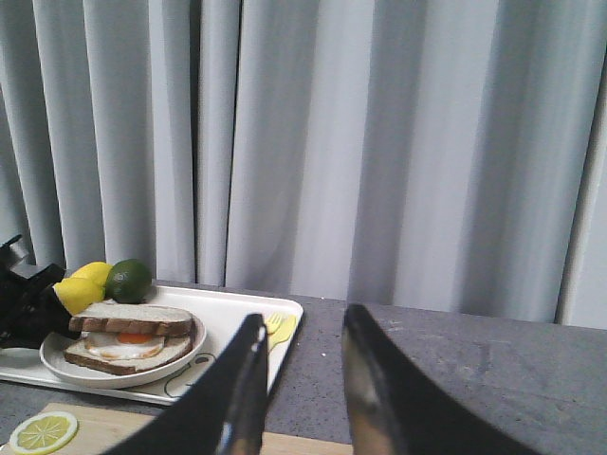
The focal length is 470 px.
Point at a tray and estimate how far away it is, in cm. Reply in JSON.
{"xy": [222, 312], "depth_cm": 72.6}
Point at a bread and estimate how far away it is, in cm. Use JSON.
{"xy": [104, 317], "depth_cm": 57.6}
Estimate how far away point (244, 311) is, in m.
0.730
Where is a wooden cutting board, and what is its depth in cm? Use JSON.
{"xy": [104, 427], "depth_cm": 46.9}
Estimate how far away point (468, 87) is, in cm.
67.8
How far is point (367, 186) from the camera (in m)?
0.743
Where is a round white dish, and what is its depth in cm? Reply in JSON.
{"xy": [82, 376], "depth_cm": 51.9}
